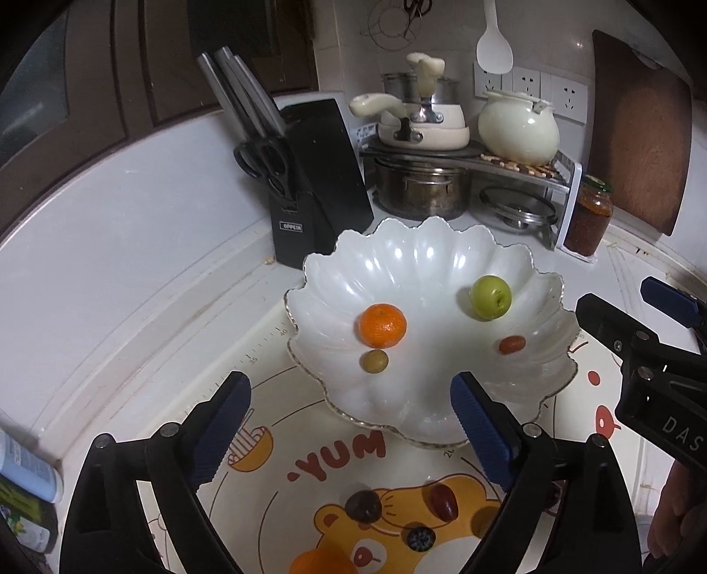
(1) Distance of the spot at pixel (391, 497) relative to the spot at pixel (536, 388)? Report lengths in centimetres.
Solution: 14.5 centimetres.
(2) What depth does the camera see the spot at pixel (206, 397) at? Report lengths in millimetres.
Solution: 251 millimetres.
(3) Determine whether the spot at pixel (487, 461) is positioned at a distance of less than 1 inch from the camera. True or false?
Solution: False.
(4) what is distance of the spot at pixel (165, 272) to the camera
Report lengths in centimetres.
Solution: 30.0 centimetres.
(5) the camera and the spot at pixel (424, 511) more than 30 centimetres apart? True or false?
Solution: False.
